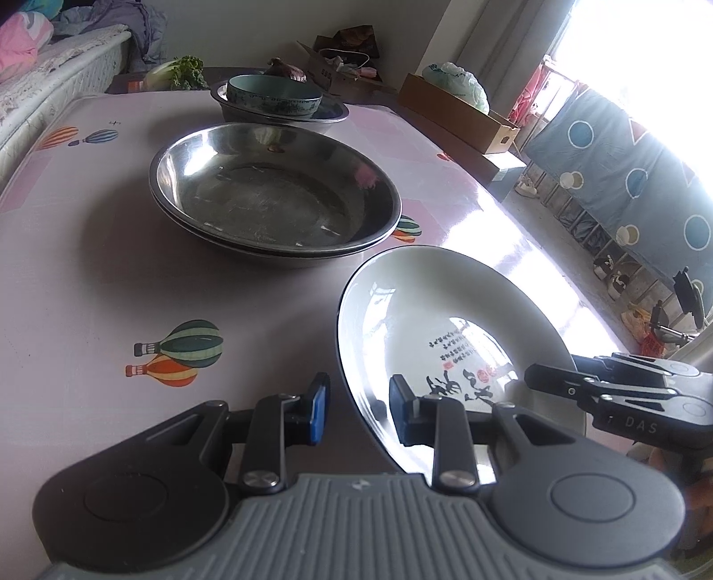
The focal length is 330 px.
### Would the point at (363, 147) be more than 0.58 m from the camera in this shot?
no

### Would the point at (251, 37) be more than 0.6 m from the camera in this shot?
yes

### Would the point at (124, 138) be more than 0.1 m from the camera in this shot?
yes

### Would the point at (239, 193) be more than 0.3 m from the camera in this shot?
no

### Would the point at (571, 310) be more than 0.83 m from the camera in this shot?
no

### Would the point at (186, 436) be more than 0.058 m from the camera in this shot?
yes

